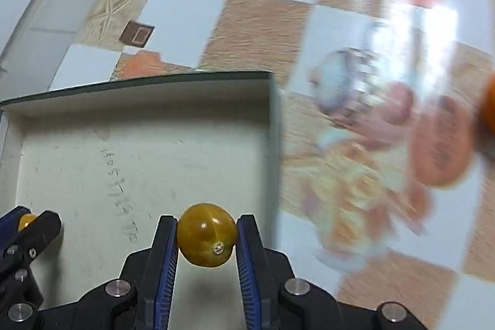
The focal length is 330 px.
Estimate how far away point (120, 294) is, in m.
0.072
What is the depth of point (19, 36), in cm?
125.2
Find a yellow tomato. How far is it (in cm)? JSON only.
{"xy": [205, 233], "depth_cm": 10.7}
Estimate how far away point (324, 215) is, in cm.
15.8
